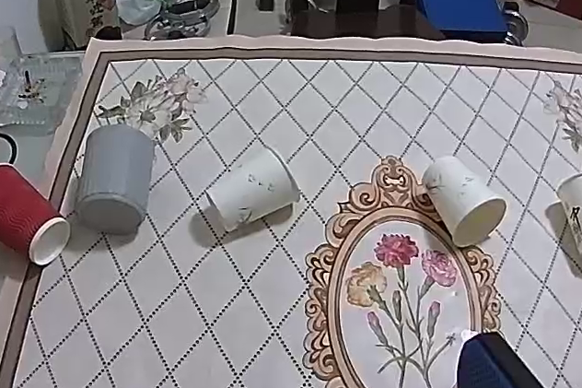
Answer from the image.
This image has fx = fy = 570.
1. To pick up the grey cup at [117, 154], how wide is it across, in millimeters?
78 millimeters
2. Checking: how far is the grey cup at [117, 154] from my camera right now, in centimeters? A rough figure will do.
64 centimeters
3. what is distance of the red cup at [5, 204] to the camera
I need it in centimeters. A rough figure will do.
61 centimeters
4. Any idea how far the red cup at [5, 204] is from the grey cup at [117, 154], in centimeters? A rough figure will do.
14 centimeters
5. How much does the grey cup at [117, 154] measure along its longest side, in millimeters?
127 millimeters
